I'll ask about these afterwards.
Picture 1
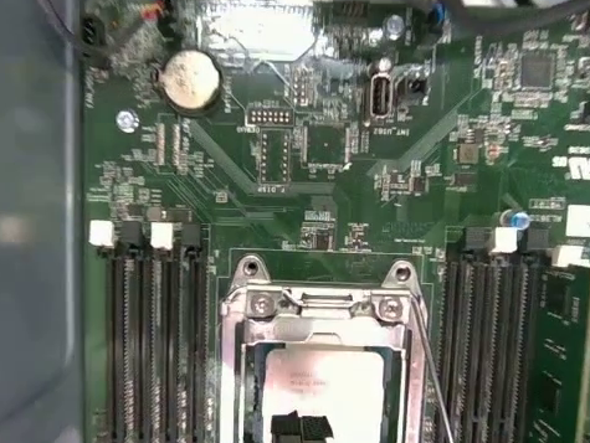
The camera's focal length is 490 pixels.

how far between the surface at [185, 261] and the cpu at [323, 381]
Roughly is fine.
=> about 67 mm
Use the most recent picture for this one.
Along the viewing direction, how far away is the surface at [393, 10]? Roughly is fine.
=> about 180 mm
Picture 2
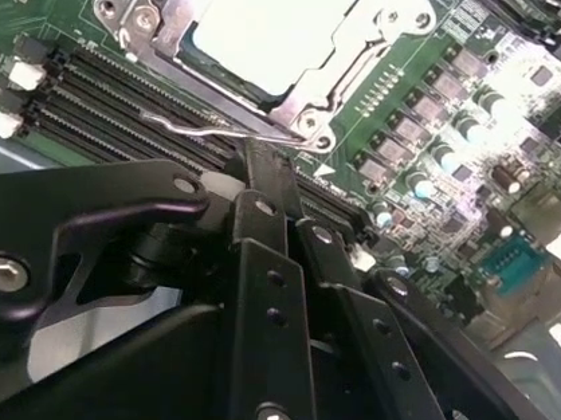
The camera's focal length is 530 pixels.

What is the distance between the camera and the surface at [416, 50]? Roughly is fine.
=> about 198 mm
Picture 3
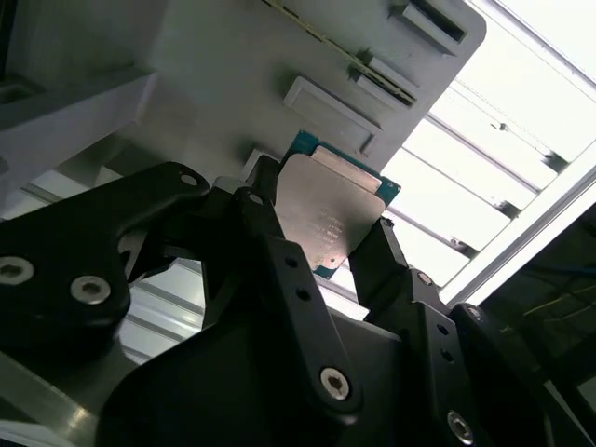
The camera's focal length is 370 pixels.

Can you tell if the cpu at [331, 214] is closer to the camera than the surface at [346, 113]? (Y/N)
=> Y
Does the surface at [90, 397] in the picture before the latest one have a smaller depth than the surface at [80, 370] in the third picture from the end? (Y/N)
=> Y
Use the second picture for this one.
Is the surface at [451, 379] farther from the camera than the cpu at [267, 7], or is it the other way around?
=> the cpu at [267, 7]
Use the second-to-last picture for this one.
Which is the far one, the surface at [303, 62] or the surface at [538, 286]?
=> the surface at [538, 286]
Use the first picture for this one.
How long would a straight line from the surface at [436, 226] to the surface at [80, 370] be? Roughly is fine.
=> about 145 mm
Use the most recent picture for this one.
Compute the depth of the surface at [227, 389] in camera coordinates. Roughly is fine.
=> about 62 mm
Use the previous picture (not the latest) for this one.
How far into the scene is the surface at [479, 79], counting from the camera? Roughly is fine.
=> about 208 mm
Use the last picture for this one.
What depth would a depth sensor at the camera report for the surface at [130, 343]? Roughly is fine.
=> about 323 mm
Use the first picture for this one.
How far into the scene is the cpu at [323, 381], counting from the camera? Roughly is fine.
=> about 177 mm
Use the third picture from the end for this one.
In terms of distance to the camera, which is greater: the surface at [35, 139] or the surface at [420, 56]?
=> the surface at [420, 56]
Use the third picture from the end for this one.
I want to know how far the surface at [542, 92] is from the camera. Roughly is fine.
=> about 183 mm
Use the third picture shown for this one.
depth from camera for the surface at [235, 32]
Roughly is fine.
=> about 195 mm
